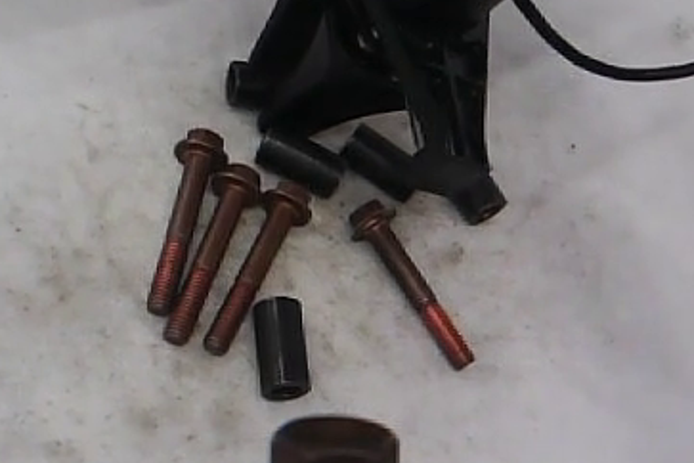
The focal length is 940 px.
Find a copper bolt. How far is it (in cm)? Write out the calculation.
Pixel: (373, 219)
Opposite edges: (363, 204), (451, 365)
Size in pixels = sqrt((451 - 363)^2 + (365 - 204)^2) = 183 px
Real size: about 7.1 cm
Distance from the camera = focal length * real size / size in pixels = 940 * 7.1 / 183 = 36.5 cm
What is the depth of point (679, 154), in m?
0.46
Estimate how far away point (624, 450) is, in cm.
37.3
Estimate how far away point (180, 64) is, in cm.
38.4
